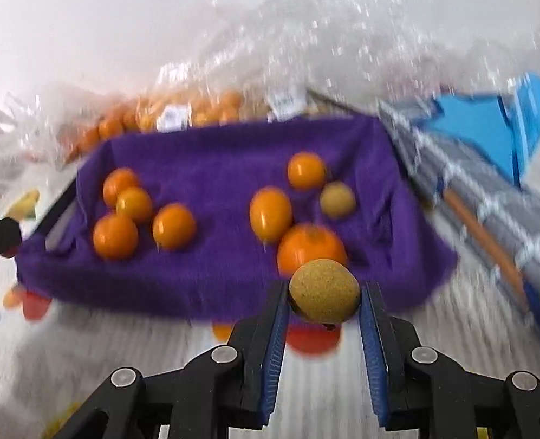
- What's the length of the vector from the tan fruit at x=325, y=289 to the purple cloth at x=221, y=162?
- 270 millimetres.
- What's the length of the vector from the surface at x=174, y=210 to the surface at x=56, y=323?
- 145 millimetres.
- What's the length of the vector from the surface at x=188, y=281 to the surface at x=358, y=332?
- 107 millimetres.
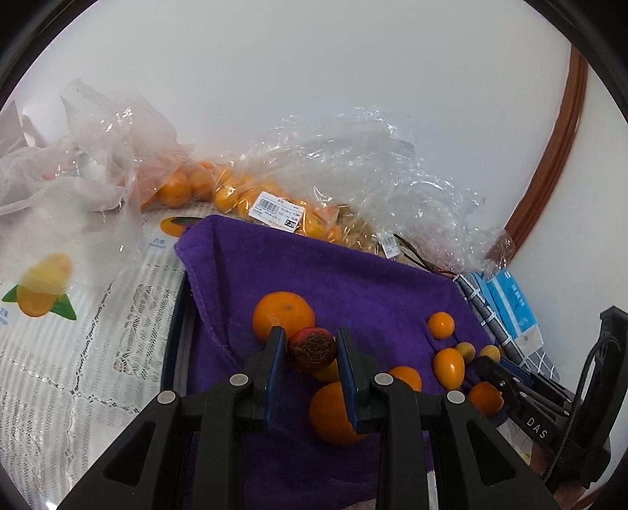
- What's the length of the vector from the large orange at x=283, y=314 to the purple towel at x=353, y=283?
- 123 millimetres.
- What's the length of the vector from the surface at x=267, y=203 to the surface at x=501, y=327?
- 349 millimetres.
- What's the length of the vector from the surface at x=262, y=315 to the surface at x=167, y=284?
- 85 millimetres.
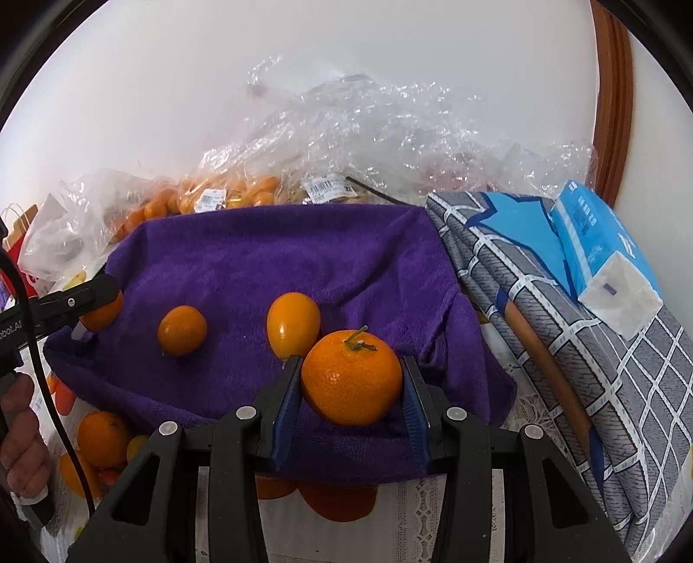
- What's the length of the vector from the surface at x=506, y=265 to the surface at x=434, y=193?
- 102 millimetres.
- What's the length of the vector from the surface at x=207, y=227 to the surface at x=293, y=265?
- 118 millimetres.
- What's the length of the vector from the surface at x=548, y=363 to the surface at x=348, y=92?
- 378 millimetres.
